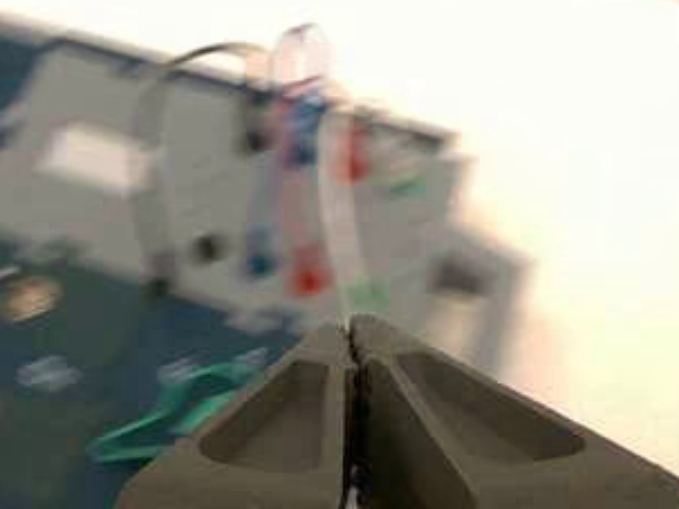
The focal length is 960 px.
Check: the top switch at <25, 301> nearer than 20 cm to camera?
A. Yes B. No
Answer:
B
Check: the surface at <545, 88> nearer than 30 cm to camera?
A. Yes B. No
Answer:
B
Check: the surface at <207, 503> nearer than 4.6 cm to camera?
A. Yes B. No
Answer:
B
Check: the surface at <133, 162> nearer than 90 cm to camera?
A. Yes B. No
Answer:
A
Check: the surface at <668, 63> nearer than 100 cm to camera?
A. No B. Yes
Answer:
B
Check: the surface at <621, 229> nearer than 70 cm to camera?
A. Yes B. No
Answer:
A
